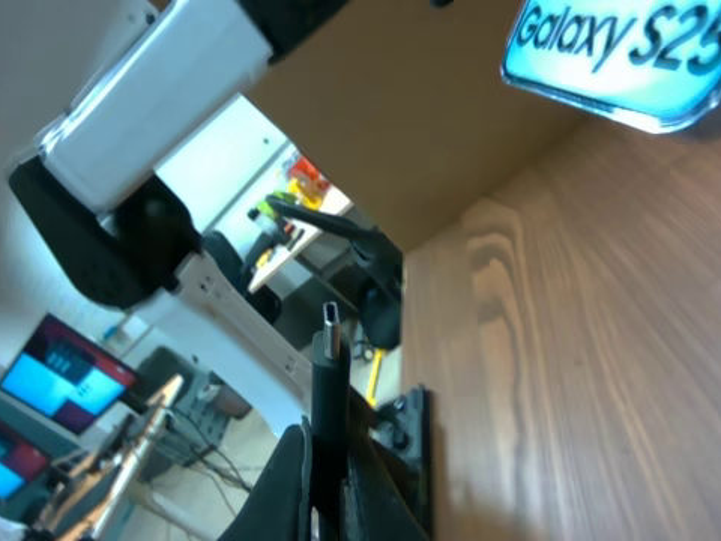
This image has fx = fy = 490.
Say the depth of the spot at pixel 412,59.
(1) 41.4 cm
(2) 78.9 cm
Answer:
2
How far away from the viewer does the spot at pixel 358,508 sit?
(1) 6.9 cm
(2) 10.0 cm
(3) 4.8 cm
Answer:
1
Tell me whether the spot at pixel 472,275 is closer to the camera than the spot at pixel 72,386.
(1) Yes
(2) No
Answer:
1
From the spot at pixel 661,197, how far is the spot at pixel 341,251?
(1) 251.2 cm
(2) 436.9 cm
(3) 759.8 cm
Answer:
1
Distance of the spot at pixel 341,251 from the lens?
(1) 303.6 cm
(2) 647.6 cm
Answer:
1
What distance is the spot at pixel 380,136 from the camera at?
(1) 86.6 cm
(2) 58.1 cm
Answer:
1
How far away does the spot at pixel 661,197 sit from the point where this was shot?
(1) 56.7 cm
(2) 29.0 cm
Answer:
1
